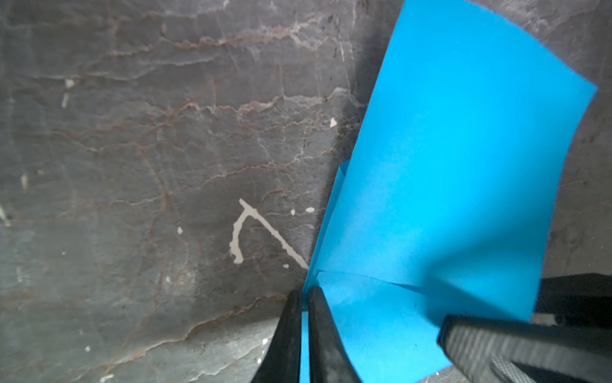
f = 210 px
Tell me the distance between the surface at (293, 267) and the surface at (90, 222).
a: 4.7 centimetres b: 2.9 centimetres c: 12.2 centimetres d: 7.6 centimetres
d: 7.6 centimetres
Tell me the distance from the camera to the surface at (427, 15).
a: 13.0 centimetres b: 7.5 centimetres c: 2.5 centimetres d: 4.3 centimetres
b: 7.5 centimetres
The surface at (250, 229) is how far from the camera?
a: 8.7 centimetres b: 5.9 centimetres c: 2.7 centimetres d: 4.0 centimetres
a: 8.7 centimetres
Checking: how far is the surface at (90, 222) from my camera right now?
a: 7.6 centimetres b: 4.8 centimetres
a: 7.6 centimetres
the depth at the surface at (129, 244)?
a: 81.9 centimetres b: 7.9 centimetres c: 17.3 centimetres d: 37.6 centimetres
b: 7.9 centimetres
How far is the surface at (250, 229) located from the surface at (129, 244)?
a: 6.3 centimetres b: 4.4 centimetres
b: 4.4 centimetres
